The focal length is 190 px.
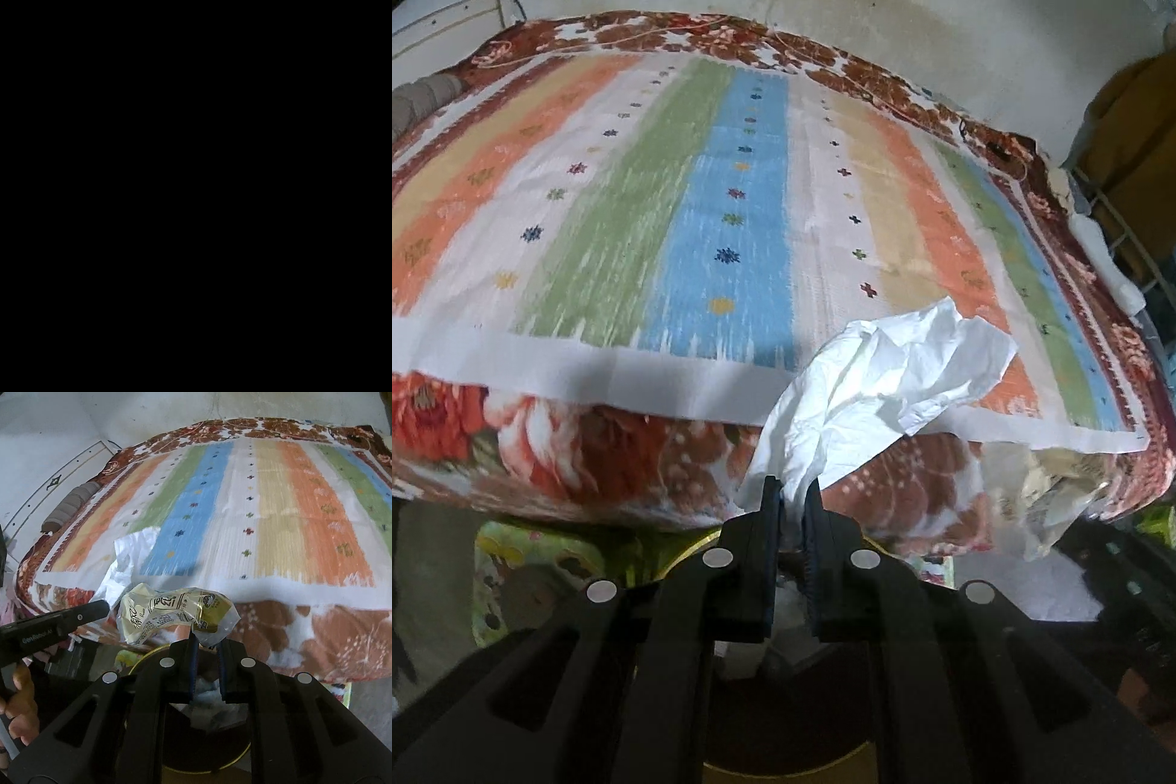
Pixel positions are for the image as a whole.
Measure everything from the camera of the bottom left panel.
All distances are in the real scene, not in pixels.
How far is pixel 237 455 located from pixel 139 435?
0.991m

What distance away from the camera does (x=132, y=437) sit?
101.8cm

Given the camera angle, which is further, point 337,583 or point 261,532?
point 261,532

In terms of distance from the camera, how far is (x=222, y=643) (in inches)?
3.81

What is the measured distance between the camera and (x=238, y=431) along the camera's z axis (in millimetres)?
732

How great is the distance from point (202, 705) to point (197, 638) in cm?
37.7

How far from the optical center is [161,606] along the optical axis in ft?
0.361

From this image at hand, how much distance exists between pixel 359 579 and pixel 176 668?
1.009ft

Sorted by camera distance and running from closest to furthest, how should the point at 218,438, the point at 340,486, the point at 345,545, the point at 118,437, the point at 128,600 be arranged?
the point at 128,600, the point at 345,545, the point at 340,486, the point at 218,438, the point at 118,437

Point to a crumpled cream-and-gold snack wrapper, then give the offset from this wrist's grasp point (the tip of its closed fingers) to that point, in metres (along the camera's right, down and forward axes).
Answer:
(171, 614), offset (-0.022, -0.018, -0.023)

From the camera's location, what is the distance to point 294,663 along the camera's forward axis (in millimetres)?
246

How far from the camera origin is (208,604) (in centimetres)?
9.9

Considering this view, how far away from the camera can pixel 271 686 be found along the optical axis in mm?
61

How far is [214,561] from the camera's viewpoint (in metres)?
0.312

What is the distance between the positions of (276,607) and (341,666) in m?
0.154

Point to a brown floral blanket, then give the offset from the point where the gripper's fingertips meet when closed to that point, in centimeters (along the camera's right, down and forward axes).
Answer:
(343, 630), offset (19.6, 2.9, 6.4)

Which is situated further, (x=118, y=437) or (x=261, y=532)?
(x=118, y=437)

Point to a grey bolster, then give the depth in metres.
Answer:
(70, 505), 0.747 metres

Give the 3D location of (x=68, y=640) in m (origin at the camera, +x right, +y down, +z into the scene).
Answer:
(-0.602, 0.251, 0.694)

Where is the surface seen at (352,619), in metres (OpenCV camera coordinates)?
(0.222, 0.047, 0.192)
